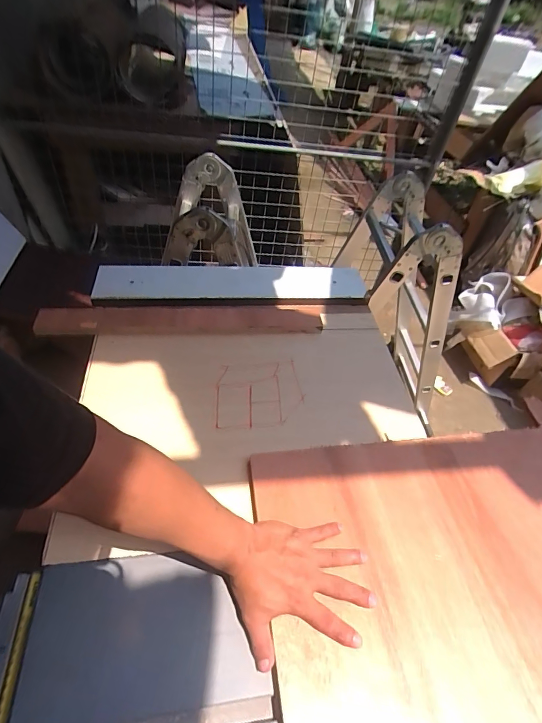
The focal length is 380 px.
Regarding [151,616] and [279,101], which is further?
[279,101]

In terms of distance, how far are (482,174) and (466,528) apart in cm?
216.7

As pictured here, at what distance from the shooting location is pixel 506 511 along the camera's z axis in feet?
1.817

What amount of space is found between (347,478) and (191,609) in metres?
0.263

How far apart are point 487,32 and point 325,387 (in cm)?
147.6

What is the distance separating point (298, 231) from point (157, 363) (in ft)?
4.256

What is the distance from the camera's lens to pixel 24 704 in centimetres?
39.1

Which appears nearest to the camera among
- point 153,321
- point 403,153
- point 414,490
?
point 414,490

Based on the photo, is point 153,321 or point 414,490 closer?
point 414,490

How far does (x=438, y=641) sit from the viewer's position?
0.438 meters

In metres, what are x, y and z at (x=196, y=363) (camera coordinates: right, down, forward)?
(-0.138, 0.004, 0.711)

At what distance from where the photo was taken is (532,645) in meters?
0.447

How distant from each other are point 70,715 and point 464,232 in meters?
2.519

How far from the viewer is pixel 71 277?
2127mm

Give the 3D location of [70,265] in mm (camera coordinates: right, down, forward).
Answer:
(-1094, -522, 2091)

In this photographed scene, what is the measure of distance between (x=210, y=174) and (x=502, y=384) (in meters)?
1.630

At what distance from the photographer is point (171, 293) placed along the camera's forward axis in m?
0.822

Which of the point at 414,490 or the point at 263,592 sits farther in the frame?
the point at 414,490

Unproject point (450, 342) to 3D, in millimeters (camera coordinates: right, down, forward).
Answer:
(931, -97, 1982)

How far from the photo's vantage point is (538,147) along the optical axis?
1.947 metres

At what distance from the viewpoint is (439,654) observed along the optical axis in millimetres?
429

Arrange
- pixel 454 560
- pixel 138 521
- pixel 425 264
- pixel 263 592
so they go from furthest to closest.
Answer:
pixel 425 264 > pixel 454 560 > pixel 263 592 > pixel 138 521

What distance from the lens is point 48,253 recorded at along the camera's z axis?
204.2 centimetres
